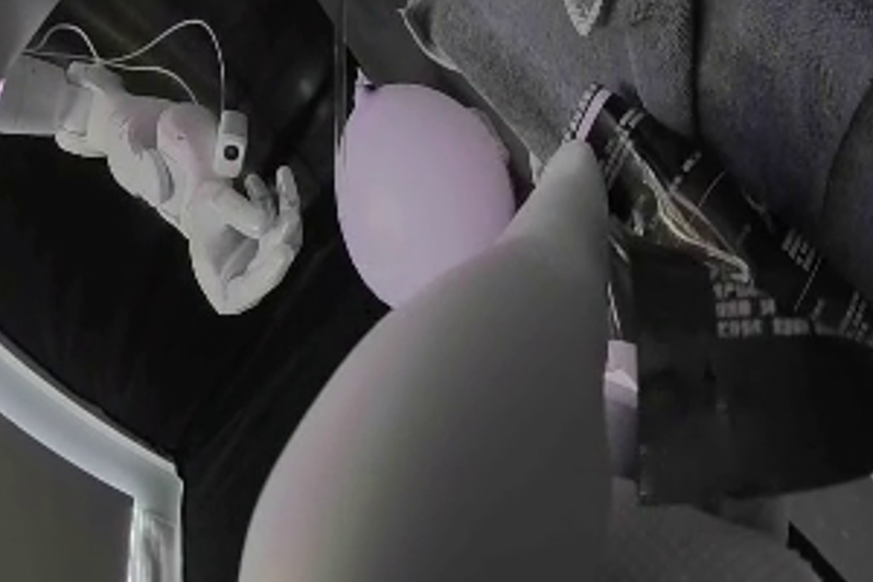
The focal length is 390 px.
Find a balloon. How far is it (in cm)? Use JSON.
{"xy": [423, 176], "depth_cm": 29.9}
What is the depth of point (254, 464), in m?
1.170
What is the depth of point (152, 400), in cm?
125.1
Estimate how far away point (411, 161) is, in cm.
29.6
